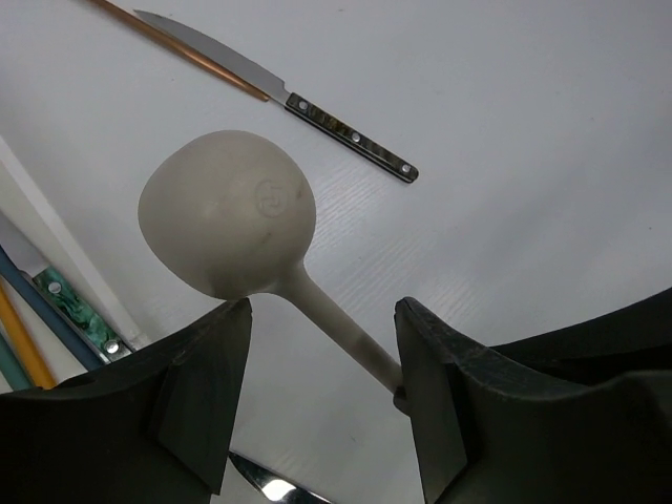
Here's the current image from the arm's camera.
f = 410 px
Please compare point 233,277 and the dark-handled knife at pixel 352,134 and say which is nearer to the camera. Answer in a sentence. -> Between point 233,277 and the dark-handled knife at pixel 352,134, the one that comes first in depth is point 233,277.
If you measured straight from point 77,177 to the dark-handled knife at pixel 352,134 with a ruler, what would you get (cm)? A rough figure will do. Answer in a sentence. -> The segment joining point 77,177 and the dark-handled knife at pixel 352,134 has a length of 19cm.
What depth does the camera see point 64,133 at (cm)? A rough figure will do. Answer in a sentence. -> Point 64,133 has a depth from the camera of 26cm.
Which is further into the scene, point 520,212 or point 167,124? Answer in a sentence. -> In terms of distance to the camera, between point 520,212 and point 167,124 the larger belongs to point 520,212.
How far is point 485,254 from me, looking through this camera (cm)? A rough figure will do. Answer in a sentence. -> Relative to the camera, point 485,254 sits at a depth of 34cm.
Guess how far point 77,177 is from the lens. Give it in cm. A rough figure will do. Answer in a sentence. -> In camera coordinates, point 77,177 has a depth of 25cm.
